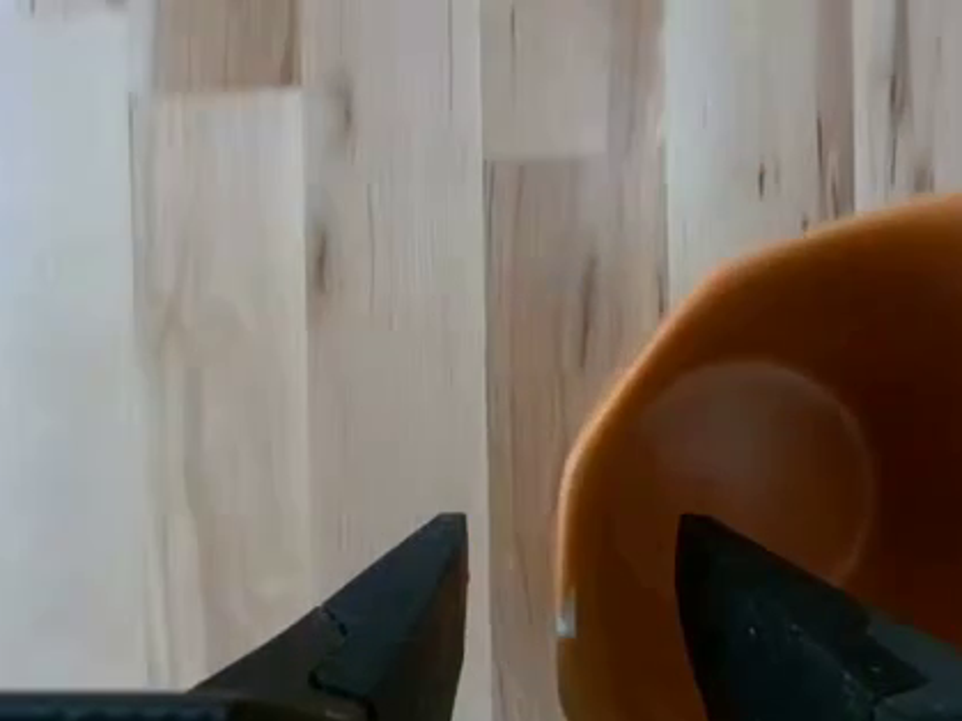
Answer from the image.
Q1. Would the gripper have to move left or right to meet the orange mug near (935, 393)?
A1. Right

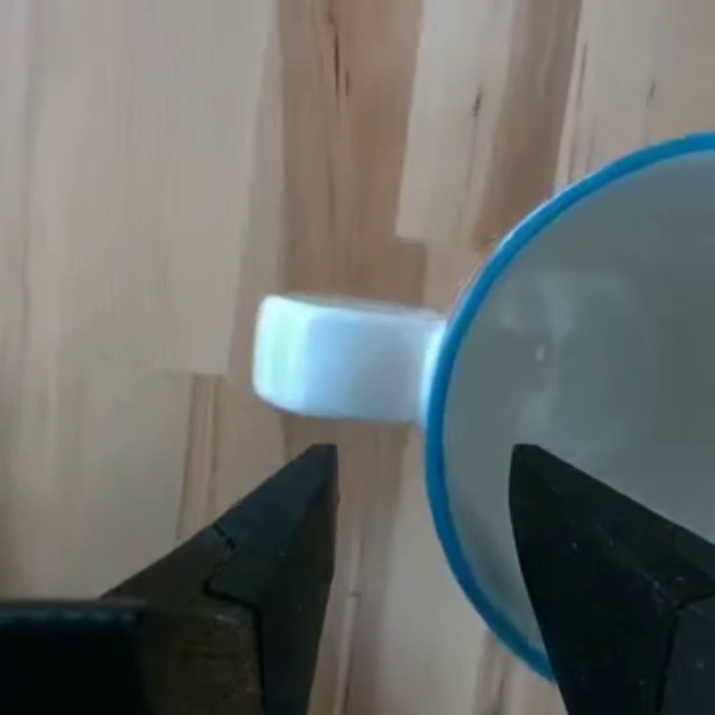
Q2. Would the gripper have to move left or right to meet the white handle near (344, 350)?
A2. Left

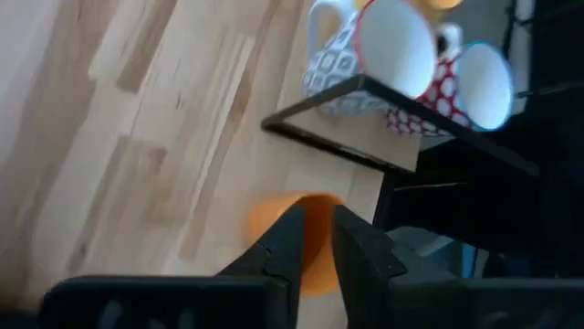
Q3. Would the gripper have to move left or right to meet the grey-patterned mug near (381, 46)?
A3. Right

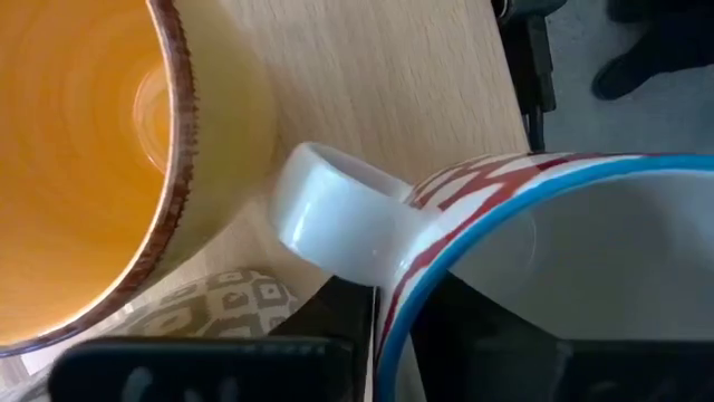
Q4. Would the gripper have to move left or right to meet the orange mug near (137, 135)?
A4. Left

